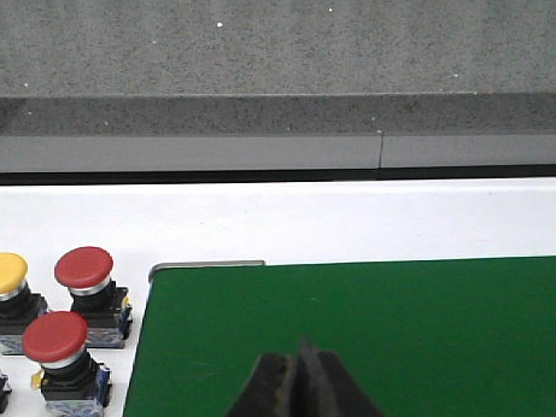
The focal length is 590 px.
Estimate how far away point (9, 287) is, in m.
0.39
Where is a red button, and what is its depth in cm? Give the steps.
Position in the image: (56, 335)
Edge pixels: (23, 337), (86, 337)
Size in pixels = 86 - 23 = 63 px
Actual size: about 3.7 cm
Distance = focal length * actual size / size in pixels = 590 * 3.7 / 63 = 34.7 cm
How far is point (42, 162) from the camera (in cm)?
58.0
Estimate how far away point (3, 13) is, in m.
0.66
